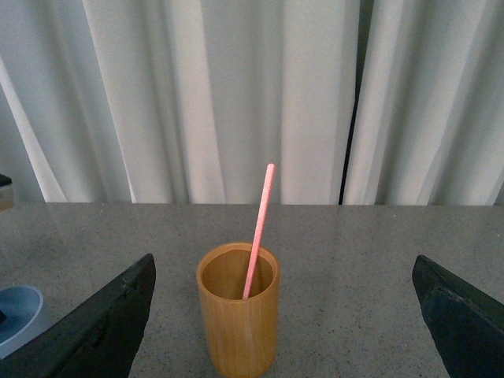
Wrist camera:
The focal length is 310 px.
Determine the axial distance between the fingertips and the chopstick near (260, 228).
About 18.5cm along the axis.
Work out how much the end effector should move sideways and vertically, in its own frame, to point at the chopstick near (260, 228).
Go 0.1cm to the left and 12.4cm down.
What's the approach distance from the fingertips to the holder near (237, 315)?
11.2cm ahead.
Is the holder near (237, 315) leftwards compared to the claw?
yes
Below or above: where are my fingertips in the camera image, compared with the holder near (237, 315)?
The fingertips appear above the holder near (237, 315) in the camera image.
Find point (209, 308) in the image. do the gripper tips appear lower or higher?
In the image, the gripper tips appear higher than point (209, 308).
